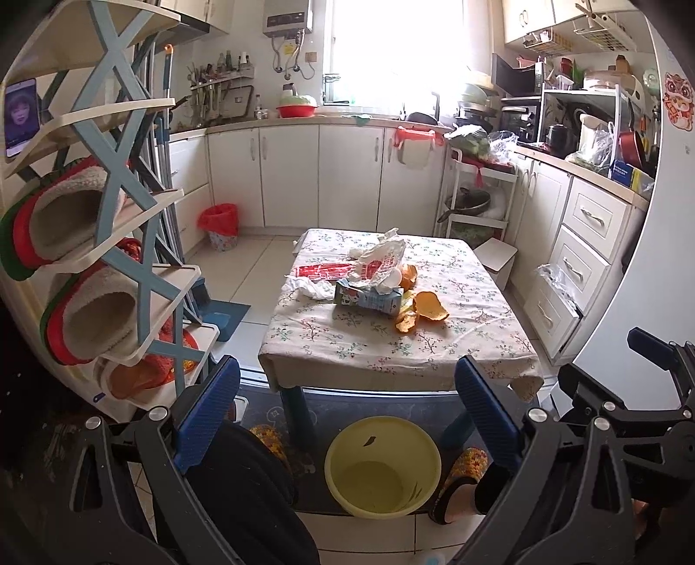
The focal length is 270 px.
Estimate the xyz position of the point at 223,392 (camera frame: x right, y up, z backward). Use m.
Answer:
(-0.049, -0.044, -0.093)

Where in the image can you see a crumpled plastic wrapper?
(382, 257)

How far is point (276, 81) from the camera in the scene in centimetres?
154.7

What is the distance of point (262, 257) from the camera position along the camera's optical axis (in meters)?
1.52

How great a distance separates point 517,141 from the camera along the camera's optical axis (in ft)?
3.56

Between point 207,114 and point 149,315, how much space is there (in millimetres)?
1988

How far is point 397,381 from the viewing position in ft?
1.33

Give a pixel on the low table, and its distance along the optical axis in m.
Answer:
(348, 343), 0.432 m

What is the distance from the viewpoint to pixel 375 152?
139.3cm

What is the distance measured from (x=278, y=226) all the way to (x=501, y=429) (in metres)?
1.77

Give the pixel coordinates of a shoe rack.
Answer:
(109, 226)

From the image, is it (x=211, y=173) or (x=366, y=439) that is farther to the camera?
(x=211, y=173)

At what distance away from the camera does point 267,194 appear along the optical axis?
1581 millimetres

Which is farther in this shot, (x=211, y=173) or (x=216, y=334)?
(x=211, y=173)

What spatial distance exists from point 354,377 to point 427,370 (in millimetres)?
117

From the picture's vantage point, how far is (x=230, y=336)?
987 millimetres

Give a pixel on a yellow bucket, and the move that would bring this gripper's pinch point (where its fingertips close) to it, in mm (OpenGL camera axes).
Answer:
(382, 467), offset (99, -458, -454)

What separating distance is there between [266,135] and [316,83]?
0.69 metres

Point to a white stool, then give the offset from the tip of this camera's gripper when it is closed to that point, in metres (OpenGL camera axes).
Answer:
(498, 259), offset (0.697, 0.143, -0.951)

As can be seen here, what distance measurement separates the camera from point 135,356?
0.933 ft

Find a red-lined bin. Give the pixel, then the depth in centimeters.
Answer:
(220, 226), 146.4 centimeters

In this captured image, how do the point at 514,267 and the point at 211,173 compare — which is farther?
the point at 211,173

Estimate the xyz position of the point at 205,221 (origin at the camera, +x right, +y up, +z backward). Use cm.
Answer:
(-85.5, 37.1, -144.2)
